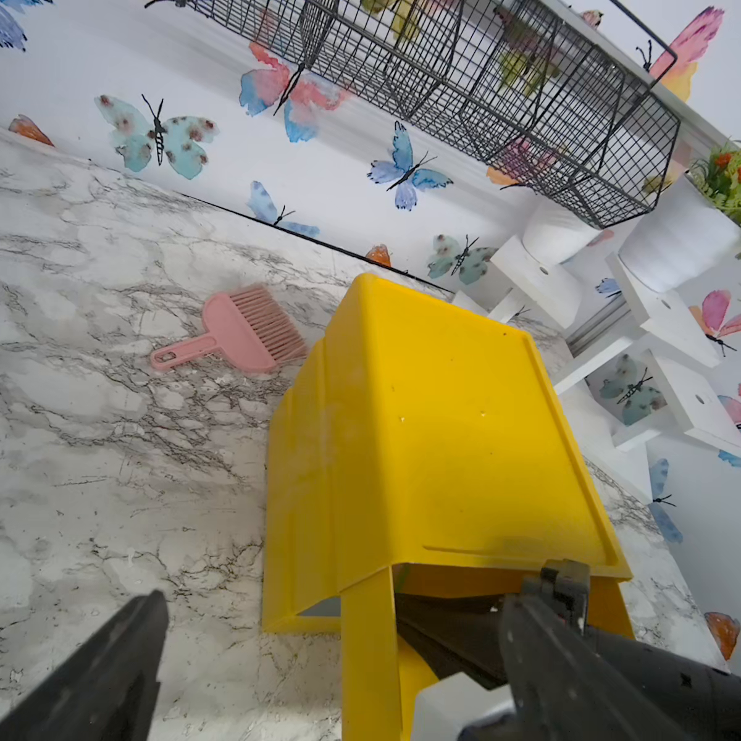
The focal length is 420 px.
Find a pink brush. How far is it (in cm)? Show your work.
Location: (241, 332)
Edge pixels: (152, 353), (292, 322)
Apparent size = √((292 - 152)² + (353 - 322)²) = 143 px
Real size ≈ 18.1 cm
Depth = focal length × real size / apparent size = 420 × 18.1 / 143 = 53.2 cm
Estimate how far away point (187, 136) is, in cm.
57.8
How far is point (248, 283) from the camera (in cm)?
57.5
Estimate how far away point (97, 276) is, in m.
0.471
